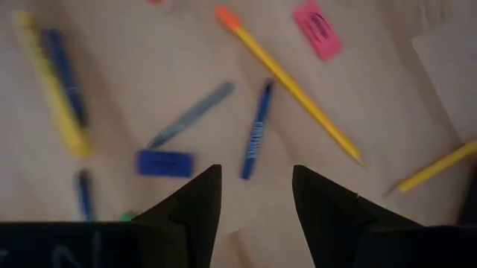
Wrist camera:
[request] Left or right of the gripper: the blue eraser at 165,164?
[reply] Aligning the TCP with the blue eraser at 165,164 requires a shift to the left.
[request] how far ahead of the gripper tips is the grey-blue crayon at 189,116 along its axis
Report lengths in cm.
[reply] Along where the gripper points, the separation between its tips and the grey-blue crayon at 189,116 is 10.3cm.
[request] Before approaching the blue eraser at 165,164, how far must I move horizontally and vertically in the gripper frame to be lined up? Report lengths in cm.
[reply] The in-plane displacement from the gripper axis to the blue eraser at 165,164 amounts to 7.4cm to the left and 3.7cm down.
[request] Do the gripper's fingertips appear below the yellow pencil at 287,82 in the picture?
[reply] Yes.
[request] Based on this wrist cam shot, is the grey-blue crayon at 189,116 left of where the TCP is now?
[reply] yes
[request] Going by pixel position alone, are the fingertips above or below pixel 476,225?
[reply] The fingertips appear above pixel 476,225 in the image.
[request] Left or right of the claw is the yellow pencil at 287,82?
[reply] Aligning the TCP with the yellow pencil at 287,82 requires a shift to the right.
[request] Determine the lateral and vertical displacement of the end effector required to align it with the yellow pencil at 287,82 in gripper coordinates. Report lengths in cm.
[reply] The in-plane displacement from the gripper axis to the yellow pencil at 287,82 amounts to 3.0cm to the right and 2.9cm up.
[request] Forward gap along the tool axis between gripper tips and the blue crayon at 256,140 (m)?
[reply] The gripper's remaining advance to be level with the blue crayon at 256,140 is 0.095m.
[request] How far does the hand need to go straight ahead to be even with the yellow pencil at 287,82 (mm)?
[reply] Moving straight along its axis, the tool tip reaches the level of the yellow pencil at 287,82 after 111mm.
